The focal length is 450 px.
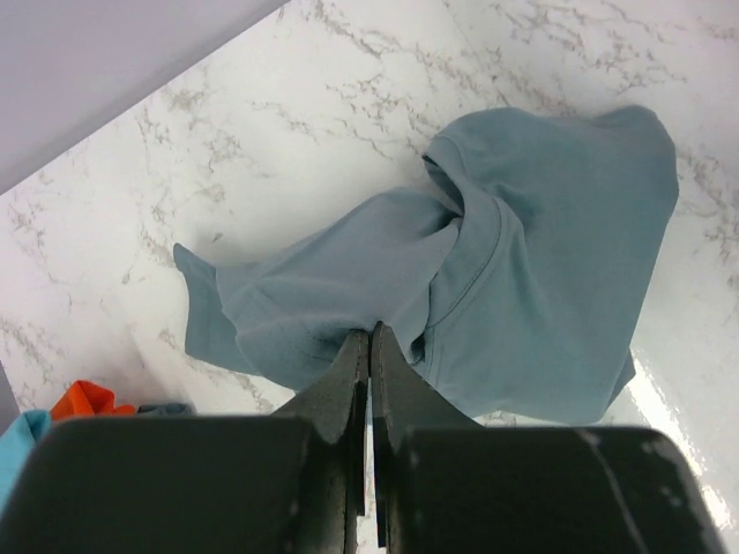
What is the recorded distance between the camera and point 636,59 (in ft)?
1.225

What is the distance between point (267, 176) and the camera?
43.5 centimetres

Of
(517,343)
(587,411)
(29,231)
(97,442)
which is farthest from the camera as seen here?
(29,231)

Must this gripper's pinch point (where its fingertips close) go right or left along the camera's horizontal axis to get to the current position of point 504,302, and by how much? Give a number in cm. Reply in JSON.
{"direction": "right", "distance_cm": 8.4}

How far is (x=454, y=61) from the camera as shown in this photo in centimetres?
40.4

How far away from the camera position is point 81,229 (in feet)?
1.557

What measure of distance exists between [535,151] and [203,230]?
0.313 metres

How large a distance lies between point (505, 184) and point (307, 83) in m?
0.226

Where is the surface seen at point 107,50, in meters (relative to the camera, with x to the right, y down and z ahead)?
(-0.242, -0.207, 0.405)

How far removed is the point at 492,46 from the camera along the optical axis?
39.8 centimetres

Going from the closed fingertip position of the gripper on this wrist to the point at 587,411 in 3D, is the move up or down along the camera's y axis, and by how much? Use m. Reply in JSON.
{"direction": "down", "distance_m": 0.078}

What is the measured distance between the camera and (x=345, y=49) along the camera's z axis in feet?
1.393

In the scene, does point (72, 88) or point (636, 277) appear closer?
point (636, 277)

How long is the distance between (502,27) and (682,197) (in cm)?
21.1

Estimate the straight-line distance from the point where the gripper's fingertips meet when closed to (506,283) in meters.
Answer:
0.164

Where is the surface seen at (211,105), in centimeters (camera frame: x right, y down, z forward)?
(-16.4, -17.4, 45.0)

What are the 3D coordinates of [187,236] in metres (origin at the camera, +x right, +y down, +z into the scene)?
(-0.188, -0.043, 0.449)

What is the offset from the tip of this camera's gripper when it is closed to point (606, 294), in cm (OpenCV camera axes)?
(16.0, -0.8, 16.0)

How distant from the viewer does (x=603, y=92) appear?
1.238 ft

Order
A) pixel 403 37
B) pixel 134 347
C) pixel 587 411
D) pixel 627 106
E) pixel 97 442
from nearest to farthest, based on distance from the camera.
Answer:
pixel 97 442 < pixel 587 411 < pixel 627 106 < pixel 403 37 < pixel 134 347

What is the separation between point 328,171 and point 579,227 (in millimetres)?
227

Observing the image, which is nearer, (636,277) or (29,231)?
(636,277)

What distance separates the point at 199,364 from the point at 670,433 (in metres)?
0.418

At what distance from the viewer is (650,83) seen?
0.371 m

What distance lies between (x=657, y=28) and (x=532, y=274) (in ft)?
0.837

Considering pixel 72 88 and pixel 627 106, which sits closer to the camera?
pixel 627 106

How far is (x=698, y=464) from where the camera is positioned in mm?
352
